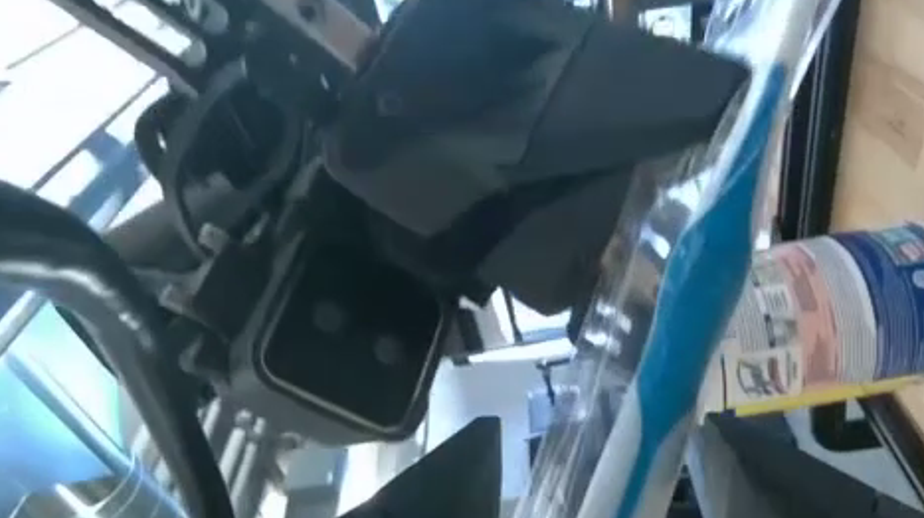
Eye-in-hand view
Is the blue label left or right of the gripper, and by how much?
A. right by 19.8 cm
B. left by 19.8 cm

A. right by 19.8 cm

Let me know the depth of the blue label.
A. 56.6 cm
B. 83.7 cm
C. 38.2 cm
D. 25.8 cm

C. 38.2 cm

